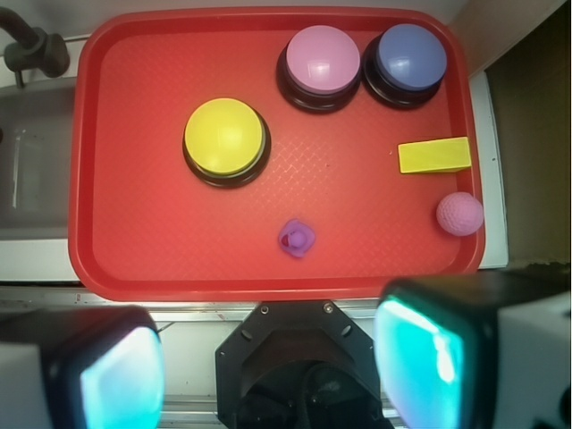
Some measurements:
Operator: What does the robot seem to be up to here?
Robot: Handling small objects on a tray
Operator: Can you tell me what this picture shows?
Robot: A robot gripper is over a red tray holding three round dome-topped buttons in yellow, pink and blue, a yellow block, a pink ball and a small purple object.
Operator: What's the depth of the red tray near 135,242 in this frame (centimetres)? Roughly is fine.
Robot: The camera is 29cm from the red tray near 135,242.
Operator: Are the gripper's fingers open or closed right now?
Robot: The gripper's fingers are spread open.
